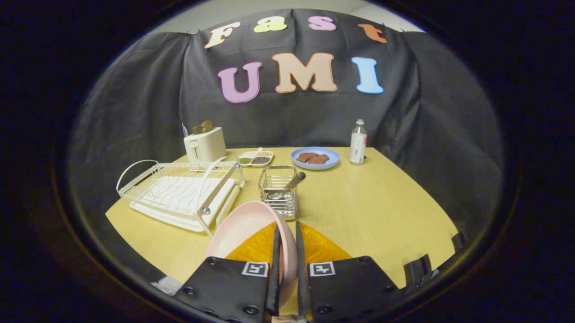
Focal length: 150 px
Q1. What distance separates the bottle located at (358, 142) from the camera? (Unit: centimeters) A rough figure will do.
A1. 49

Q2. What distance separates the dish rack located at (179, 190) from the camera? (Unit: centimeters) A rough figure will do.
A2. 37

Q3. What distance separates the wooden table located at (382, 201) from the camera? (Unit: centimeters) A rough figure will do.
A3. 32

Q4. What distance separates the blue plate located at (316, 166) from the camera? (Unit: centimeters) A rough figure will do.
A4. 49

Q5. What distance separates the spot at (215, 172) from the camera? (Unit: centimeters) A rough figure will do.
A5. 51

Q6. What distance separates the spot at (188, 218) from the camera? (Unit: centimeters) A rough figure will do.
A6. 21

